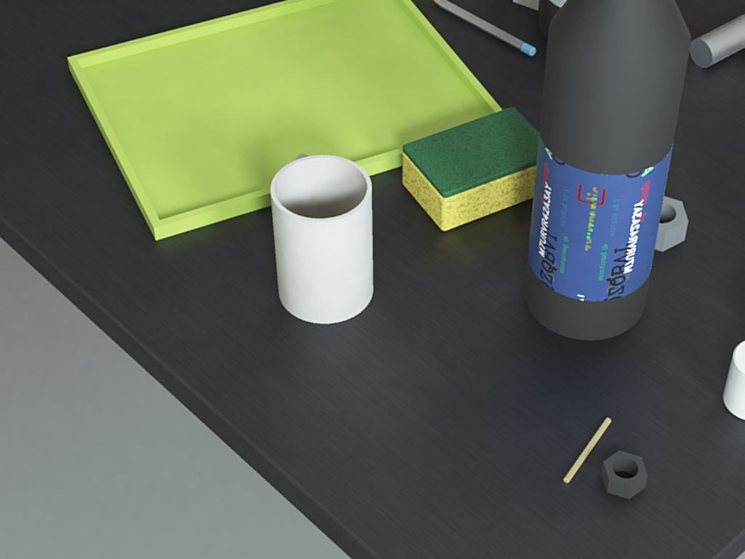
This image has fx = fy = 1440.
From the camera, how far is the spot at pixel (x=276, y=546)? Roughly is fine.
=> 202 centimeters
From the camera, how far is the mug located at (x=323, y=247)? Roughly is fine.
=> 99 centimeters
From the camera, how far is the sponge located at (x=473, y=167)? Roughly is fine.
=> 110 centimeters
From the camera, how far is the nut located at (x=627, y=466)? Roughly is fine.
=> 94 centimeters
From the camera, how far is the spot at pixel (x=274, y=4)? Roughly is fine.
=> 131 centimeters
